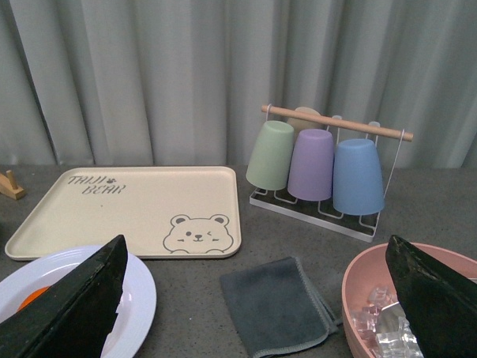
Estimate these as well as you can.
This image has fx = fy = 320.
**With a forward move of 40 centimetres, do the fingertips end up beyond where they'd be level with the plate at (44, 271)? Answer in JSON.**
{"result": true}

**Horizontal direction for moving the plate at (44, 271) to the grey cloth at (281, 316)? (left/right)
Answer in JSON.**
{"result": "right"}

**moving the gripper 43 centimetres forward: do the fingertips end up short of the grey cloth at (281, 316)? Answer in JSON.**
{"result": false}

